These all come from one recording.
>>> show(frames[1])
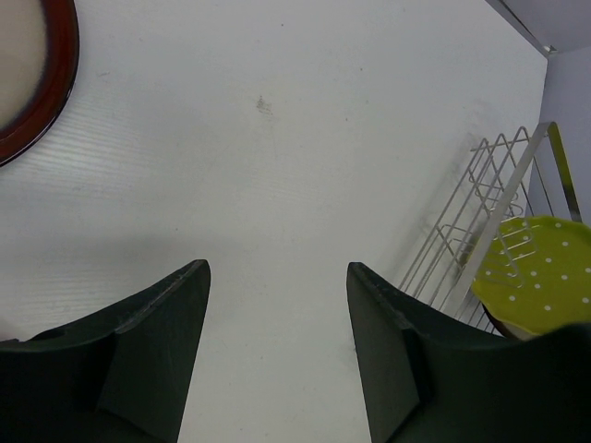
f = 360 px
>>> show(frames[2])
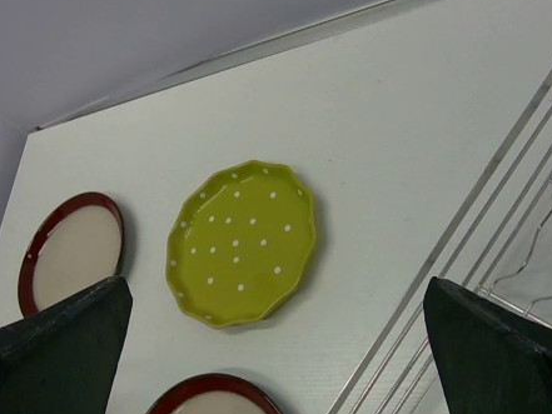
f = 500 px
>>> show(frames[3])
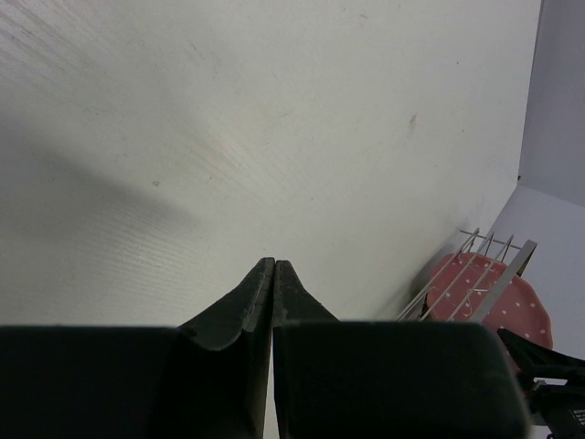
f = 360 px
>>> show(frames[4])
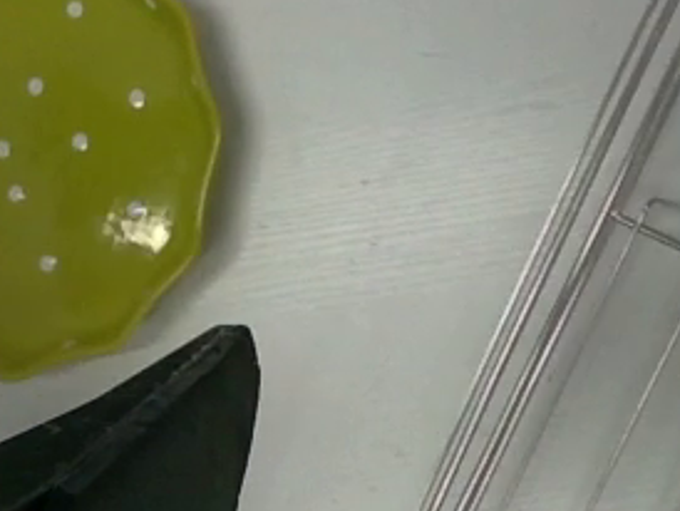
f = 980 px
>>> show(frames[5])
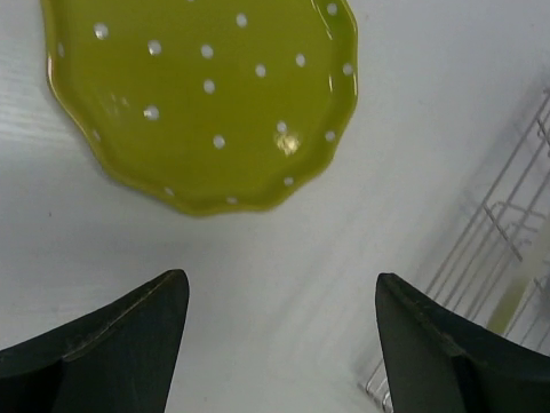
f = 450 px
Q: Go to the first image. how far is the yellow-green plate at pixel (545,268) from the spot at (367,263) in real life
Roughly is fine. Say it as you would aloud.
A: twenty-nine centimetres
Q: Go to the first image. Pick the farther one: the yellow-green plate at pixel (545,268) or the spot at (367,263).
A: the yellow-green plate at pixel (545,268)
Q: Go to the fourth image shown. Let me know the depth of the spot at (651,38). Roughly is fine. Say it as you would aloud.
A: thirty-eight centimetres
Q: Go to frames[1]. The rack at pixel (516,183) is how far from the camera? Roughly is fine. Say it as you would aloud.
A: forty-three centimetres
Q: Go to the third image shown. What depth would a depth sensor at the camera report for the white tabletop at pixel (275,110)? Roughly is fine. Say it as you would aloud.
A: twenty-one centimetres
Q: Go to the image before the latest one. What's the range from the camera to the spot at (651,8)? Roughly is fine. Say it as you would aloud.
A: thirty-seven centimetres
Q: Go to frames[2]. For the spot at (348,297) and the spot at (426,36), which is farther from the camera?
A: the spot at (426,36)
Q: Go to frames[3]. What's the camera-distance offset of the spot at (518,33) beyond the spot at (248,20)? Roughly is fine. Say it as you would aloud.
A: twenty-five centimetres
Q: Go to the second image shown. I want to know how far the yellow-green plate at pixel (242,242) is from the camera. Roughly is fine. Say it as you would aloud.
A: fifty-six centimetres
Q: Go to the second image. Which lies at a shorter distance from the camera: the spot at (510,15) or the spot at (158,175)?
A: the spot at (510,15)
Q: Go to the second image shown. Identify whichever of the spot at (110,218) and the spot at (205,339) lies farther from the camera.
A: the spot at (110,218)
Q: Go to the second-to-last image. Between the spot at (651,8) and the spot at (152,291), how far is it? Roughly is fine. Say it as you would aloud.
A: twenty-three centimetres
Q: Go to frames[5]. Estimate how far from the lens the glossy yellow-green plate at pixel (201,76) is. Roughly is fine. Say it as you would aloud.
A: twenty-eight centimetres
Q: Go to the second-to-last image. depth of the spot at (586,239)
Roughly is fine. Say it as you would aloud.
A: thirty-nine centimetres
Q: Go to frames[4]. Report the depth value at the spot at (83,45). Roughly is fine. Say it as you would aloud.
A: forty-three centimetres
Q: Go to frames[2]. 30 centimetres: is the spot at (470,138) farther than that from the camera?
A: yes
